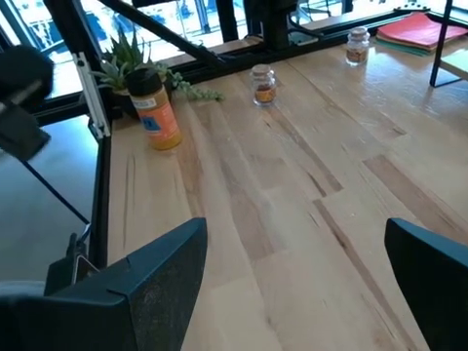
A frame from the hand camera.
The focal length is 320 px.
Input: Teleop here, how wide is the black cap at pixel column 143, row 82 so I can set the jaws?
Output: 4.3 centimetres
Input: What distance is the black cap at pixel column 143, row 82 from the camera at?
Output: 41.2 centimetres
